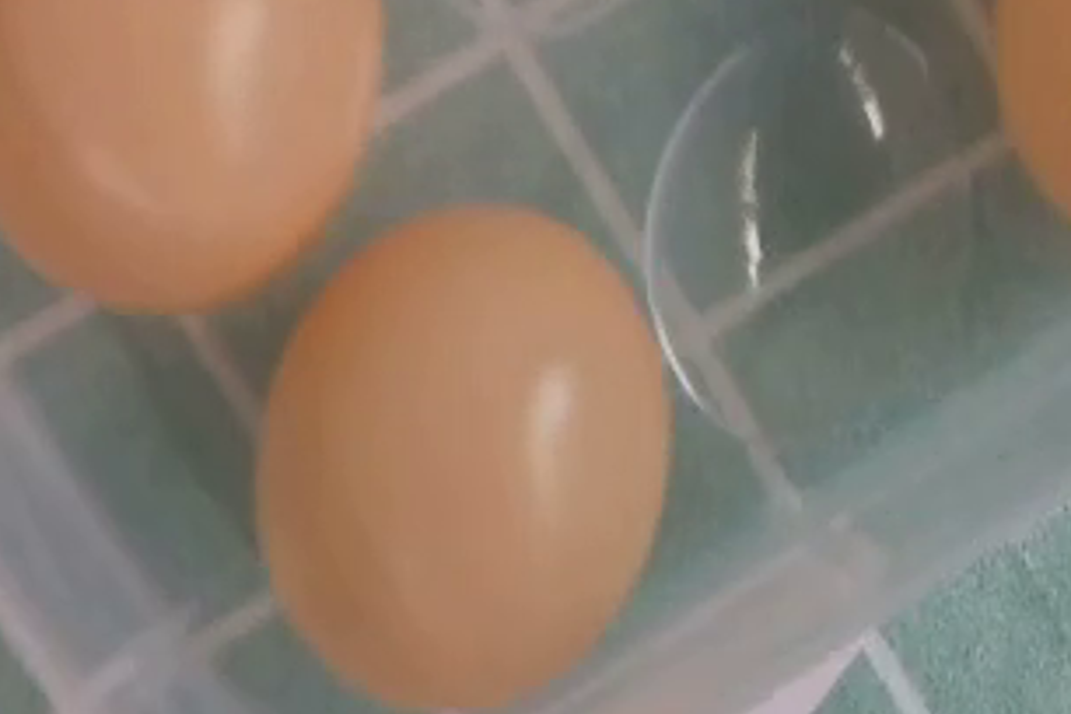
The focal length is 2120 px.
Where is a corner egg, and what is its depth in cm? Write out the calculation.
Position in the image: (460, 460)
Edges: (426, 709), (503, 208)
Apparent span = sqrt((503 - 426)^2 + (709 - 208)^2) = 507 px
Physical span ≈ 5.1 cm
Depth = focal length * physical span / apparent span = 2120 * 5.1 / 507 = 21.3 cm
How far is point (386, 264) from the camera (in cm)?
21.1
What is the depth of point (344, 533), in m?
0.207
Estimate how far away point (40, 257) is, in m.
0.205
